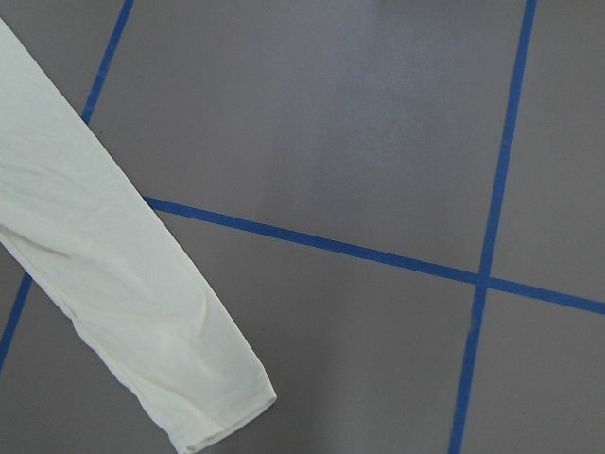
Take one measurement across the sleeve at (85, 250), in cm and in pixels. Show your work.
Physical size ~ 12.2 cm
Edges: (40, 286), (146, 204)
Size in the image = sqrt((146 - 40)**2 + (286 - 204)**2) = 134 px
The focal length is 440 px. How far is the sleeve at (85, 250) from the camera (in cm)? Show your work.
Distance = focal length * physical size / size in the image = 440 * 12.2 / 134 = 40.1 cm
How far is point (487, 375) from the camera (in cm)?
36.6
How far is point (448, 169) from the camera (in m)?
0.401
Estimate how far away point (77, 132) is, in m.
0.428
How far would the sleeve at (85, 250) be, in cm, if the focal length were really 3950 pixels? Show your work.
Distance = focal length * physical size / size in the image = 3950 * 12.2 / 134 = 359.6 cm
